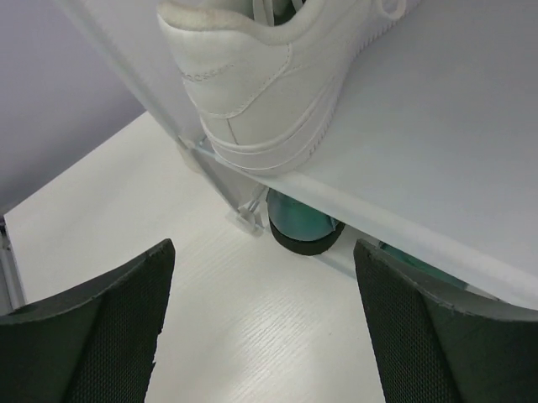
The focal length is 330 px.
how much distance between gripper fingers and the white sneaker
3.0 inches

